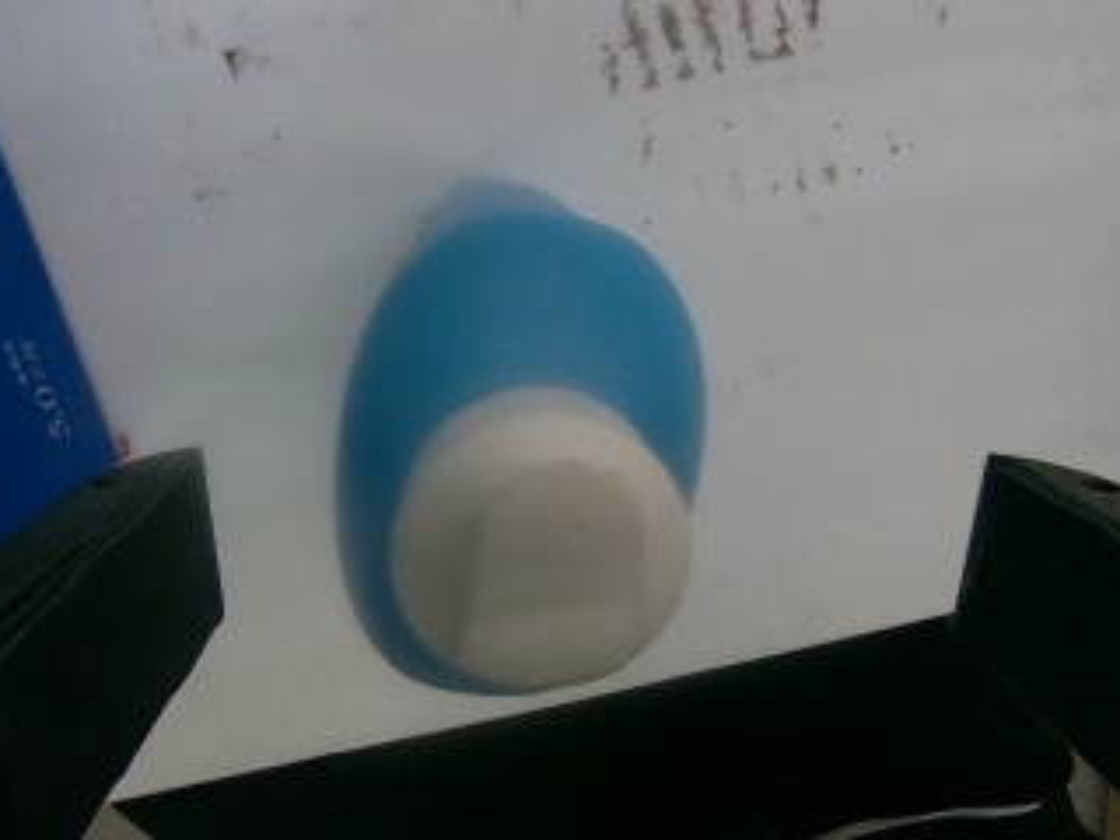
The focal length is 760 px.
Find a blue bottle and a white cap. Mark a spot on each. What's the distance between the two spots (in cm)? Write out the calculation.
Blue bottle: at (519, 442), depth ≈ 7.5 cm
White cap: at (540, 551), depth ≈ 7.5 cm
Difference across the image ≈ 1.1 cm
Depth difference = 7.5 - 7.5 = 0.0 cm
Distance = √(difference across the image² + depth difference²) = √(1.1² + 0.0²) = 1.1 cm
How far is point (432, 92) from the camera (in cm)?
23.9
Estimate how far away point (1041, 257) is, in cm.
26.7
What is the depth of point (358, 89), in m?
0.237
